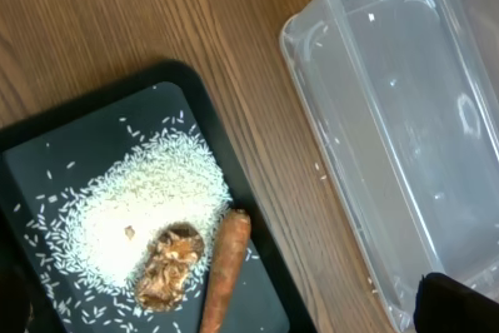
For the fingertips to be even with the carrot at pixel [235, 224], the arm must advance 0.194 m.
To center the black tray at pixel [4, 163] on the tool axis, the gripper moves 0.169 m left and 0.077 m down.
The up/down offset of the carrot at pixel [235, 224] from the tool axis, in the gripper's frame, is 0.128 m down.
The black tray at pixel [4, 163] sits 0.274 m from the gripper's fingertips.
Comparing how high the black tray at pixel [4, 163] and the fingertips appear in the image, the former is higher.
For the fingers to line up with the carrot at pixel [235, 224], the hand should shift 0.009 m right.
